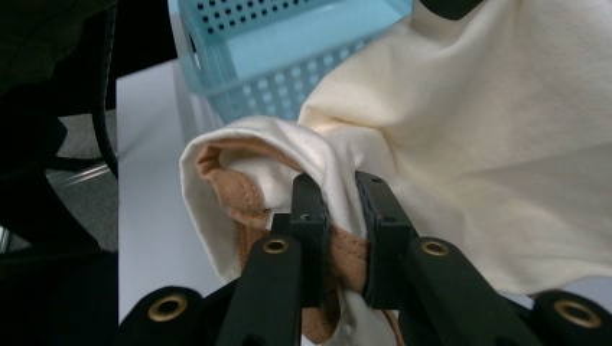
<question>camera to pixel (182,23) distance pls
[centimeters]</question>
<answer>~31.4 cm</answer>
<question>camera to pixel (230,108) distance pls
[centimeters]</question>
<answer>~26.9 cm</answer>
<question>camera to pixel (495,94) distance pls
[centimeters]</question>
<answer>~11.6 cm</answer>
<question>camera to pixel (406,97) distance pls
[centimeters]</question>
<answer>~12.3 cm</answer>
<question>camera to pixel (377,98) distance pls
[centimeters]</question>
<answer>~12.7 cm</answer>
